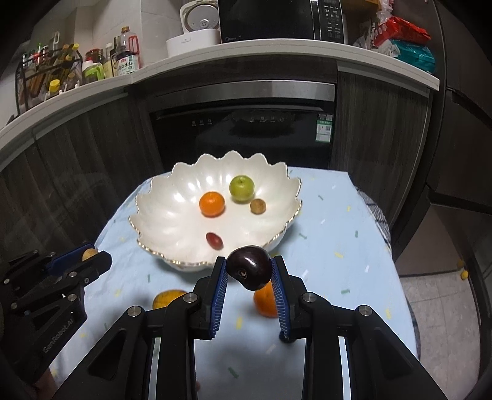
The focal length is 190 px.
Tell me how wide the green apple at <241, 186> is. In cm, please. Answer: ~4.5 centimeters
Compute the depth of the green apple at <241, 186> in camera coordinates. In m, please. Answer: ~0.338 meters
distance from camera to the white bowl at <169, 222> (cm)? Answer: ~32.6 centimeters
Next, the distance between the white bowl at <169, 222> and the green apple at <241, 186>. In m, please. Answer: ~0.148 meters
